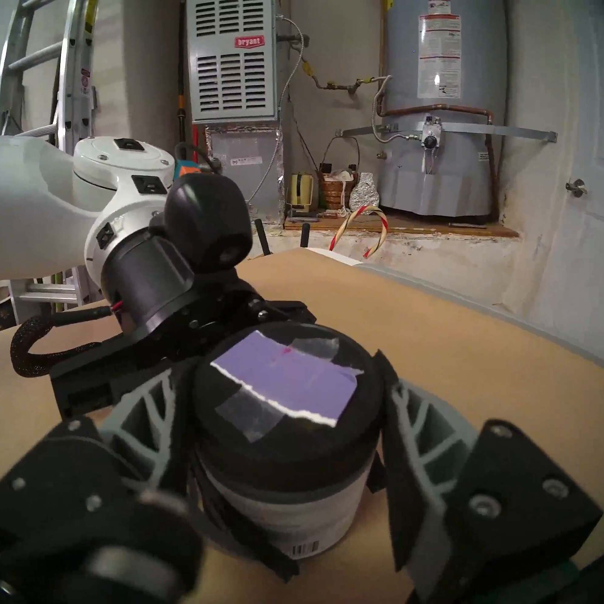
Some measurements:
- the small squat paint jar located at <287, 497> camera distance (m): 0.079
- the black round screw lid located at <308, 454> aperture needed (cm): 5.9
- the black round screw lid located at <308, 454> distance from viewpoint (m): 0.074
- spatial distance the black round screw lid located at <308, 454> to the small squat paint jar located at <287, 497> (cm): 1.7
